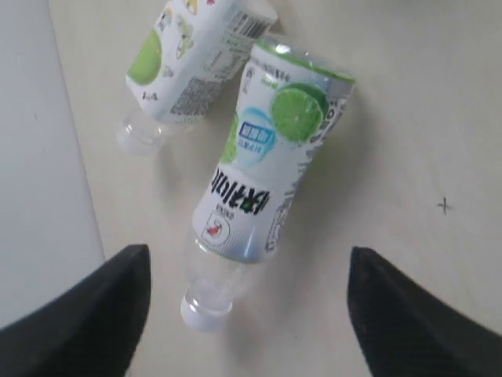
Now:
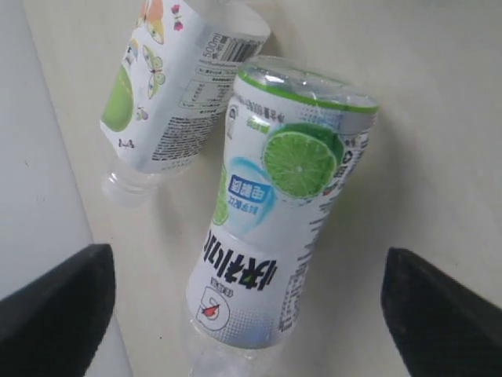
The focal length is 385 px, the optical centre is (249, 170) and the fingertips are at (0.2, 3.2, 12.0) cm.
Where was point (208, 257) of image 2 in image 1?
[215, 188]
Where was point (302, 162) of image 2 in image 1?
[299, 113]
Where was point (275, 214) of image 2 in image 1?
[274, 153]
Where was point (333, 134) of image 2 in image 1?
[323, 94]
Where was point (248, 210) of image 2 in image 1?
[253, 149]
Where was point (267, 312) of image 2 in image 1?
[258, 234]
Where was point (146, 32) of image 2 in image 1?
[181, 3]
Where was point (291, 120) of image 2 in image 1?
[294, 80]
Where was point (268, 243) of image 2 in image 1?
[265, 177]
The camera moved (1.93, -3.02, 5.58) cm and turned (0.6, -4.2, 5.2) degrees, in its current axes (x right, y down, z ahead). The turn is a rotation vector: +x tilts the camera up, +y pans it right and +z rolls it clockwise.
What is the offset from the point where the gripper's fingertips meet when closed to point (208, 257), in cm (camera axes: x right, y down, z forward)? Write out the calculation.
Same point in image 1: (215, 188)
Lens distortion: small
With the camera's turn undone = (215, 188) rotated by (-0.6, 4.2, -5.2) degrees = (245, 194)
Disparity in y = 194 − 257 = -63 px
Pixels from centre = 194 − 170 = 24 px
Depth = (focal length × move down − pixels from centre × move ahead) / disparity = (385 × (-3.02) − 24 × 5.58) / (-63) = (-1162.7 − 133.92) / (-63) = -1296.62 / (-63) = 20.6 cm
Right of the camera = (x − centre x) × depth / focal length = (208 − 249) × 20.6 / 385 = -2.2 cm
Down from the camera = (y − centre y) × depth / focal length = (257 − 170) × 20.6 / 385 = 4.7 cm
From the fingertips = (right, down, depth) − fingertips = (-2.2, 4.7, 20.6) − (0.2, 3.2, 12.0) = (-2.4, 1.5, 8.6) cm
Between the fingers? no
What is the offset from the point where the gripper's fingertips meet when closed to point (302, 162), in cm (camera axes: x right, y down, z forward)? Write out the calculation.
Same point in image 1: (299, 113)
Lens distortion: small
With the camera's turn undone = (299, 113) rotated by (-0.6, 4.2, -5.2) degrees = (323, 111)
Disparity in y = 111 − 162 = -51 px
Pixels from centre = 111 − 170 = -59 px
Depth = (focal length × move down − pixels from centre × move ahead) / disparity = (385 × (-3.02) − (-59) × 5.58) / (-51) = (-1162.7 − (-329.22)) / (-51) = -833.48 / (-51) = 16.3 cm
Right of the camera = (x − centre x) × depth / focal length = (302 − 249) × 16.3 / 385 = 2.2 cm
Down from the camera = (y − centre y) × depth / focal length = (162 − 170) × 16.3 / 385 = -0.3 cm
From the fingertips = (right, down, depth) − fingertips = (2.2, -0.3, 16.3) − (0.2, 3.2, 12.0) = (2.0, -3.5, 4.3) cm
Between the fingers? no
